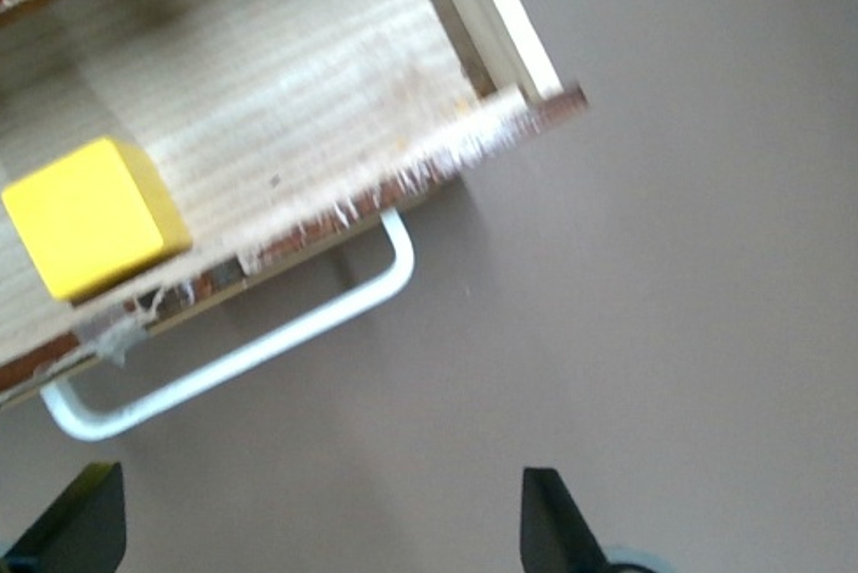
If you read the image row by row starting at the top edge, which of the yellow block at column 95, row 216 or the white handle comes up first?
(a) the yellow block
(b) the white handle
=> a
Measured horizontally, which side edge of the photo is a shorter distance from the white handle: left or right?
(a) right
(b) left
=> b
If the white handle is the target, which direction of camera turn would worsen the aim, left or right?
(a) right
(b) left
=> a
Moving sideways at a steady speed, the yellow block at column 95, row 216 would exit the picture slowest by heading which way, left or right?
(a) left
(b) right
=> b
